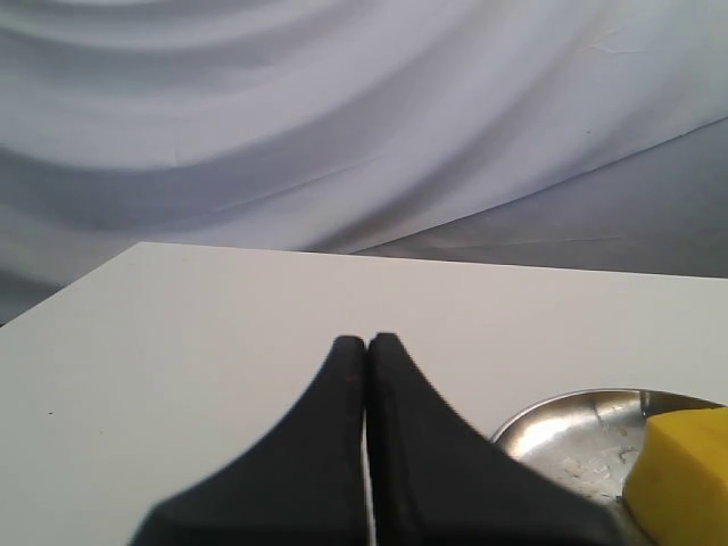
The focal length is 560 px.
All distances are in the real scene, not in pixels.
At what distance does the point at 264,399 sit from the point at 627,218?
0.898m

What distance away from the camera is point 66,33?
0.944 metres

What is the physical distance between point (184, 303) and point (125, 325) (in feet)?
0.210

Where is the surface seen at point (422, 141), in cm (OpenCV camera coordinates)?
(11.3, -19.8, 104.6)

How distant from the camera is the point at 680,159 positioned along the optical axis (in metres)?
1.046

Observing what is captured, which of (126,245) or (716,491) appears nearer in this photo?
(716,491)

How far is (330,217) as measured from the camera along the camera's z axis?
1.110 metres

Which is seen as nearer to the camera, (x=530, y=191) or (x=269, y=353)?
(x=269, y=353)

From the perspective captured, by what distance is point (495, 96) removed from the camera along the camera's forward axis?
39.60 inches

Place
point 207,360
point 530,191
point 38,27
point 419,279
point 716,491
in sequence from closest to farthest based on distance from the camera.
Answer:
point 716,491, point 207,360, point 419,279, point 38,27, point 530,191

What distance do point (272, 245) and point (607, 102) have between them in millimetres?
678

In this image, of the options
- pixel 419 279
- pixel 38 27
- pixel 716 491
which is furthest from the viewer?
pixel 38 27

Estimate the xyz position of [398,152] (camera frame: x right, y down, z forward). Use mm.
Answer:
(69, -179, 1056)

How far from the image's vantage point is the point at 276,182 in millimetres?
1073

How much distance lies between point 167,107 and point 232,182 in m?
0.173

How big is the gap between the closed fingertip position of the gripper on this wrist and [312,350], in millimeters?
397

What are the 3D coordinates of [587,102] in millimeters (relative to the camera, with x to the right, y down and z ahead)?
(404, -259, 1010)

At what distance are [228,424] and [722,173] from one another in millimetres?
1024

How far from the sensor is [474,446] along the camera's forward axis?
0.075 meters

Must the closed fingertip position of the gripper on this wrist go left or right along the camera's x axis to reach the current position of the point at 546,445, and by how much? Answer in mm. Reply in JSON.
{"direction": "right", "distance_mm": 118}

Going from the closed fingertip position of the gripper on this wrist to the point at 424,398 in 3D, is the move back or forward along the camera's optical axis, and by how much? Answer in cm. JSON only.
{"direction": "back", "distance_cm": 3.1}

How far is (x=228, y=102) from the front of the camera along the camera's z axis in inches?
39.78

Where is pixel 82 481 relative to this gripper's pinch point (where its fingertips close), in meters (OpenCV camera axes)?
(-0.187, 0.123, 0.255)

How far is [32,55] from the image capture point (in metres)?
0.955

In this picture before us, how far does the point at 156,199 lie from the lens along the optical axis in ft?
3.512

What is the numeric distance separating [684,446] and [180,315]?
0.454 meters

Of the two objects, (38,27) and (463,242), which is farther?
(463,242)
